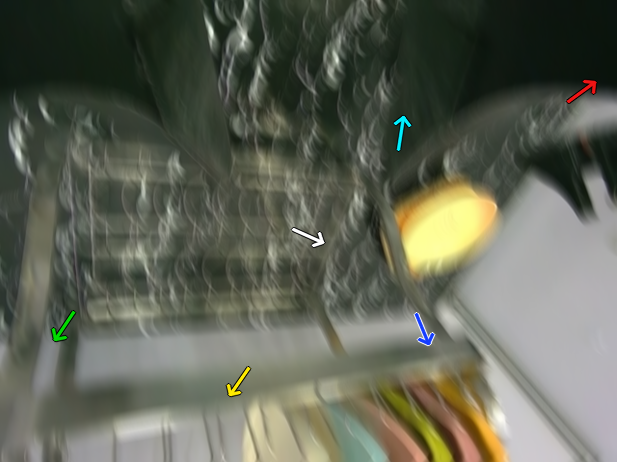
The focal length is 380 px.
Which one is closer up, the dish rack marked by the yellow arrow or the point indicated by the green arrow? the dish rack marked by the yellow arrow
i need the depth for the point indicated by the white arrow around 70.7 cm
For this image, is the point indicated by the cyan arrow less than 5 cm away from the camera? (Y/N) N
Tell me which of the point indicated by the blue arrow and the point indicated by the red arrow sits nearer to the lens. the point indicated by the red arrow
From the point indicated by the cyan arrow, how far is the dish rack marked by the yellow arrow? around 20.1 cm
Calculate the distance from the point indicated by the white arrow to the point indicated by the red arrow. around 66.7 cm
